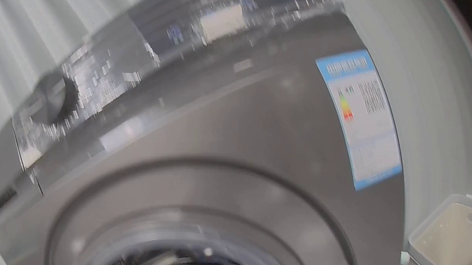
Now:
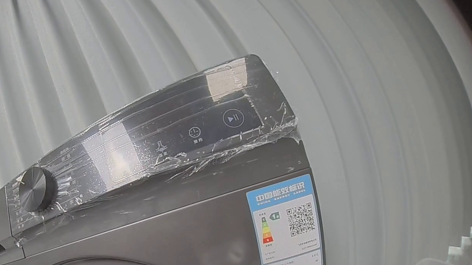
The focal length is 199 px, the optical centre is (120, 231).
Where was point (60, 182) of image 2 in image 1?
[82, 83]
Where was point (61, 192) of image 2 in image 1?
[84, 93]
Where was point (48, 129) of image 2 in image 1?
hidden
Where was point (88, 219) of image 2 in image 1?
[125, 115]
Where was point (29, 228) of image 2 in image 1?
[46, 153]
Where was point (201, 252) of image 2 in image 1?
[279, 134]
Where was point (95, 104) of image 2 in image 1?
hidden
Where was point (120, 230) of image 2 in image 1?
[171, 119]
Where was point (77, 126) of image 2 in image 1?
hidden
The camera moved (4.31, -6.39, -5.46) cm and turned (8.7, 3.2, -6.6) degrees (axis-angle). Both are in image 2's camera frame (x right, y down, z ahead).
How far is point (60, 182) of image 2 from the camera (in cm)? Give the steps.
Match in image 1: (82, 83)
Lens distortion: too large to triangulate
Depth ≈ 23.6 cm
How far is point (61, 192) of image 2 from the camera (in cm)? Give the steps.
Match in image 1: (84, 93)
Lens distortion: too large to triangulate
Depth ≈ 23.6 cm
